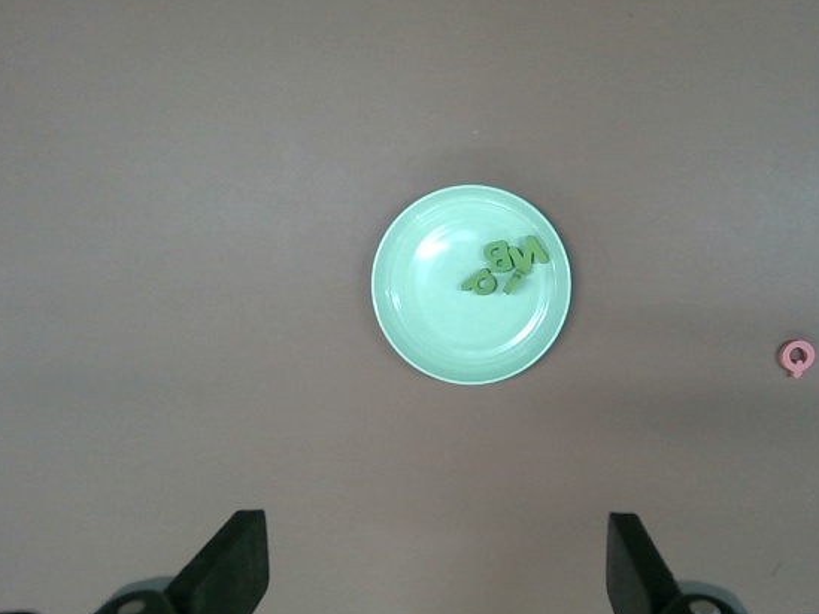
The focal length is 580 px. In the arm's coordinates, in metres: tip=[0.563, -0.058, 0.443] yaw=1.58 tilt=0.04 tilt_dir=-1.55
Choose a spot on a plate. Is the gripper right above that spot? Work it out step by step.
Plate: at (463, 336)
Spot straight below the gripper: (480, 348)
Offset right in the image ≈ -0.018 m
Offset up in the image ≈ 0.013 m
Image right, in the arm's axes = (cos(yaw), sin(yaw)) = (cos(1.58), sin(1.58)) = (-0.009, 1.000)
Image up, in the arm's axes = (-sin(yaw), cos(yaw)) = (-1.000, -0.009)
Move = offset right × image right + offset up × image up = -0.018 × (-0.009, 1.000) + 0.013 × (-1.000, -0.009) = (-0.013, -0.018) m
Target = tip + move = (0.563, -0.058) + (-0.013, -0.018) = (0.550, -0.076) m
Length of the move = √((-0.013)² + (-0.018)²) = 0.022 m
Lined up (within 0.02 m)? 0.022 ≥ 0.02, so no
